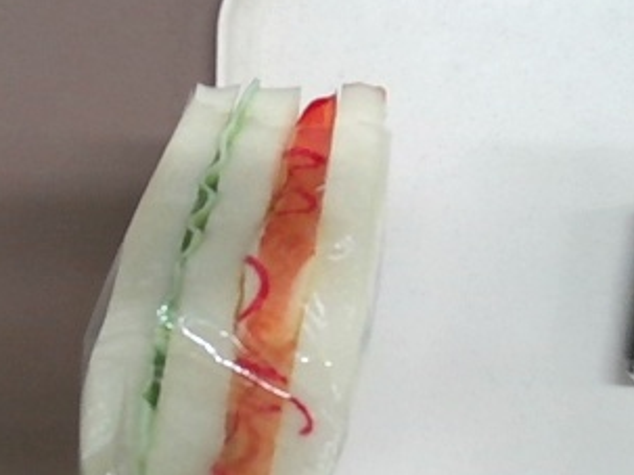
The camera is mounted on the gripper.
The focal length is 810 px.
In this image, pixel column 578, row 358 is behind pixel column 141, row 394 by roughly 21.7 cm.
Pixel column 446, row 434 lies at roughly 35.3 cm from the camera.
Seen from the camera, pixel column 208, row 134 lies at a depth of 16.5 cm.
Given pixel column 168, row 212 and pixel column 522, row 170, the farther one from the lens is pixel column 522, row 170.
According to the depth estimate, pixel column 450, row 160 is 33.0 cm from the camera.
